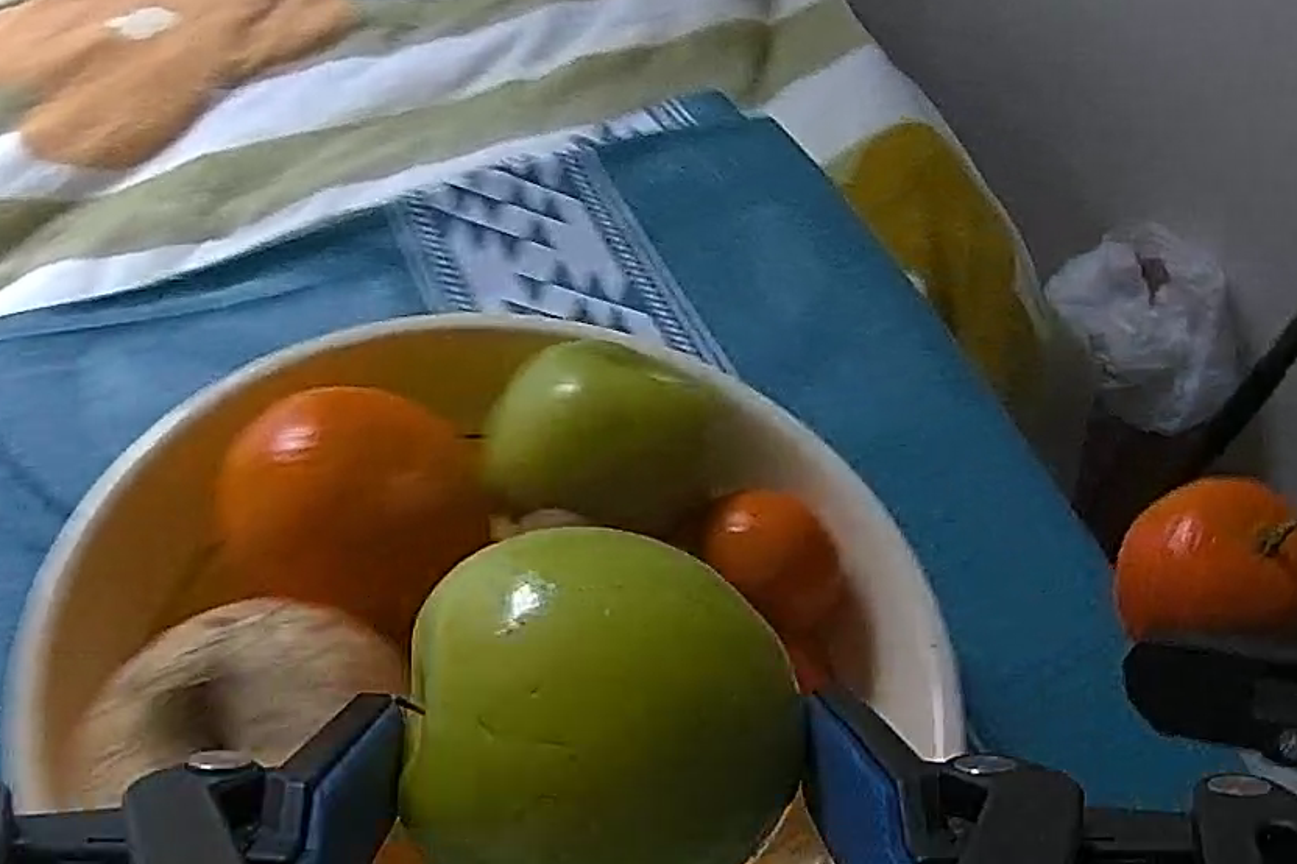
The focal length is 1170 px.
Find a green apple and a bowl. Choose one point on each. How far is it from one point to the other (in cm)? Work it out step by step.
Green apple: at (604, 733), depth ≈ 12.7 cm
Bowl: at (127, 571), depth ≈ 25.5 cm
Difference across the image ≈ 11.1 cm
Depth difference = 25.5 - 12.7 = 12.8 cm
Distance = sqrt(difference across the image^2 + depth difference^2) = sqrt(11.1^2 + 12.8^2) = 16.9 cm
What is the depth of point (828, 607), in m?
0.265
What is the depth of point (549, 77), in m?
0.736
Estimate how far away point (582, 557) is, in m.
0.139
